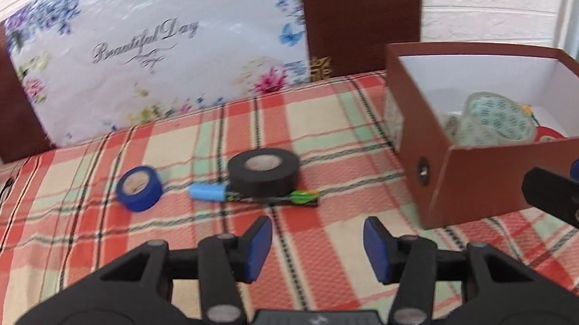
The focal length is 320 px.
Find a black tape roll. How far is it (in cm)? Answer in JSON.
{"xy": [262, 173], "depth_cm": 29.6}
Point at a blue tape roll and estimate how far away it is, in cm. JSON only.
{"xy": [139, 188], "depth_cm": 30.3}
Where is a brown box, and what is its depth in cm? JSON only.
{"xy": [456, 184], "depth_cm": 22.7}
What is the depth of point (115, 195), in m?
0.32
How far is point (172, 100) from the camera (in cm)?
44.3
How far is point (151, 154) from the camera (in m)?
0.37
